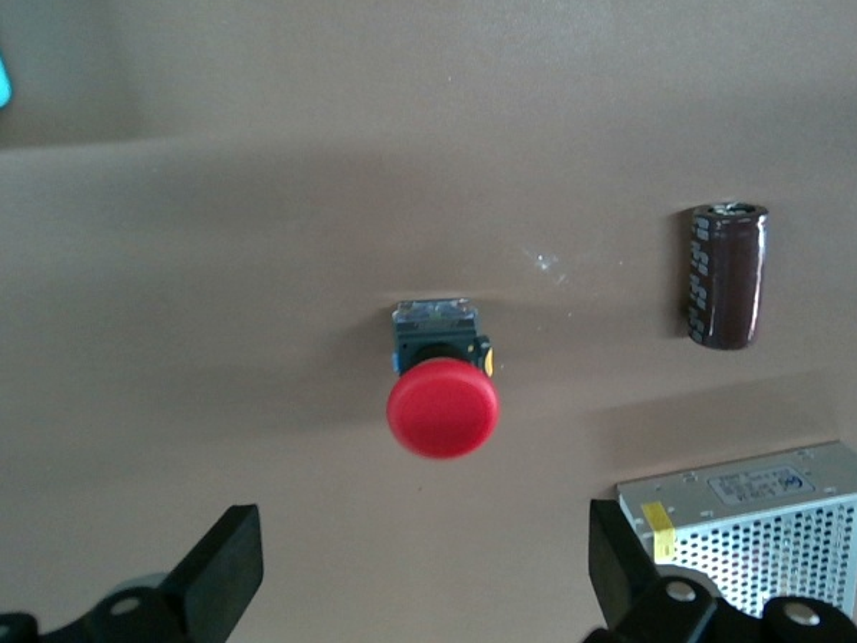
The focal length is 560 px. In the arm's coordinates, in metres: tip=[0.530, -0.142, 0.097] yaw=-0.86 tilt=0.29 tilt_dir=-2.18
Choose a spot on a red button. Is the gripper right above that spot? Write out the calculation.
Red button: pixel (442, 406)
Where the gripper would land: (426, 449)
Gap right in the picture ≈ 0.007 m
Gap up in the picture ≈ 0.017 m
Picture right, in the arm's axes = (cos(yaw), sin(yaw)) = (cos(-0.86), sin(-0.86)) = (0.652, -0.758)
Picture up, in the arm's axes = (-sin(yaw), cos(yaw)) = (0.758, 0.652)
Move = gap right * picture right + gap up * picture up = 0.007 * (0.652, -0.758) + 0.017 * (0.758, 0.652) = (0.017, 0.006) m
New position = tip + move = (0.530, -0.142) + (0.017, 0.006) = (0.547, -0.136) m
Distance to move = sqrt(0.017^2 + 0.006^2) = 0.018 m
Lined up (within 0.02 m)? 0.018 < 0.02, so yes
